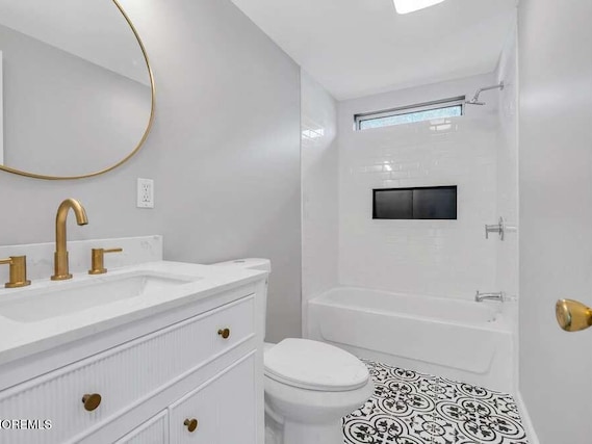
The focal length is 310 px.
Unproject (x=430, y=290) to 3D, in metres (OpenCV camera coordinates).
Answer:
(1.21, 0.62, 2.90)

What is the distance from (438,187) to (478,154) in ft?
1.33

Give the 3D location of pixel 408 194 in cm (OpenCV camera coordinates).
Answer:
(104, -25, 295)

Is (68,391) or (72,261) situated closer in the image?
(68,391)

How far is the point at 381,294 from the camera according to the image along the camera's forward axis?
3.02 m

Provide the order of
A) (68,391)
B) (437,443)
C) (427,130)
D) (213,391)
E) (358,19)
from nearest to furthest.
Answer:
1. (68,391)
2. (213,391)
3. (437,443)
4. (358,19)
5. (427,130)

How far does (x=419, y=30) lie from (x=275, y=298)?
2.02 metres

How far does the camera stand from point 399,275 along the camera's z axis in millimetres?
3031

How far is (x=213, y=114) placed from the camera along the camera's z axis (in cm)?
163

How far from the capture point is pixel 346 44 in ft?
7.22

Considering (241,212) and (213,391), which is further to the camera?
(241,212)

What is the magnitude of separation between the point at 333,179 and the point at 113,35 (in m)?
2.30

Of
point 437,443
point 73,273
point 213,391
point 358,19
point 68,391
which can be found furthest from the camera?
point 358,19

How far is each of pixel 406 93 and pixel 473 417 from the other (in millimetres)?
2604

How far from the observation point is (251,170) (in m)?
1.93

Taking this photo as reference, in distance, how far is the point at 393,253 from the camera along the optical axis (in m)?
3.06

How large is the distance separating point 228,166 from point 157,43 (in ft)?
2.15

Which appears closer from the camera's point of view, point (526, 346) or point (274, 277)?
point (526, 346)

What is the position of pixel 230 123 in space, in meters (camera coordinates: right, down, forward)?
(-0.37, -0.56, 1.75)

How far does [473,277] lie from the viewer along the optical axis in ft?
9.04

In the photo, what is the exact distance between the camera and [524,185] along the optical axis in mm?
1668

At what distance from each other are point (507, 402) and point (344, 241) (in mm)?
1777

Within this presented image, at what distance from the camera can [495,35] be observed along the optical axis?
84.9 inches
